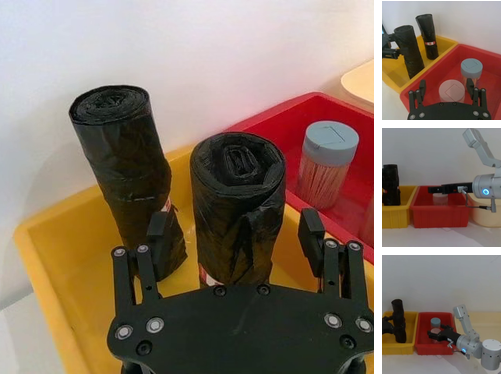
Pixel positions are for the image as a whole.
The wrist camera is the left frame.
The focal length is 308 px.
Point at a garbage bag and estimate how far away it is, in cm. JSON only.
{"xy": [238, 210], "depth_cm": 12.4}
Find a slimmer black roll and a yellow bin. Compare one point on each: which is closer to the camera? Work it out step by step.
Slimmer black roll: pixel (125, 157), depth: about 17.8 cm
Yellow bin: pixel (47, 242), depth: about 24.7 cm
Depths: 17.8 < 24.7
Answer: slimmer black roll
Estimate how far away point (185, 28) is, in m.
0.244
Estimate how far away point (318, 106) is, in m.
0.394
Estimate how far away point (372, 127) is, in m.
0.347
